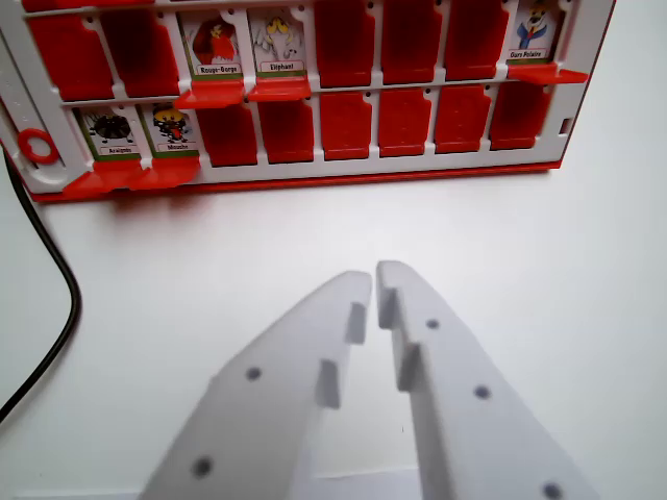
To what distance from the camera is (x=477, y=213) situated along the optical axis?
0.709 ft

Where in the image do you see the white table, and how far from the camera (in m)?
(542,271), 0.209 m

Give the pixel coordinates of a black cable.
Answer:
(74, 303)

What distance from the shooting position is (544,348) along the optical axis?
200 millimetres

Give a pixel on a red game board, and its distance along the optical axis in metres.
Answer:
(344, 179), 0.211 metres

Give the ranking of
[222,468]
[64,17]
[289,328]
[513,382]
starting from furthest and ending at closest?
1. [513,382]
2. [64,17]
3. [289,328]
4. [222,468]

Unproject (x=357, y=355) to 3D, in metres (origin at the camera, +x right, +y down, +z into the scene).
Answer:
(0.012, 0.066, 0.204)

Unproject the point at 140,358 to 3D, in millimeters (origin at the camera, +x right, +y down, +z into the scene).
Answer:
(-106, 65, 195)

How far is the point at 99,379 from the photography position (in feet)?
0.632

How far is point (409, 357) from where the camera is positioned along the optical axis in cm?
7.0

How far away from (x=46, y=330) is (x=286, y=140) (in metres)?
0.167

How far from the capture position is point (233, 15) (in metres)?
0.161

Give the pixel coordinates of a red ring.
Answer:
(36,146)

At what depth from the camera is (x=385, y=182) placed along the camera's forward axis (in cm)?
21.9

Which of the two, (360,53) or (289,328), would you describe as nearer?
(289,328)

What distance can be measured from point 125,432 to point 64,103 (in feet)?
0.553

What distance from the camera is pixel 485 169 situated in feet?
0.700

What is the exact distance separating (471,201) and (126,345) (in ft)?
0.695

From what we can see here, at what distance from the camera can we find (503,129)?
7.86 inches

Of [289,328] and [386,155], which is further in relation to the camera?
[386,155]

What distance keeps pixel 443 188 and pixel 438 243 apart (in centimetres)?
3.5
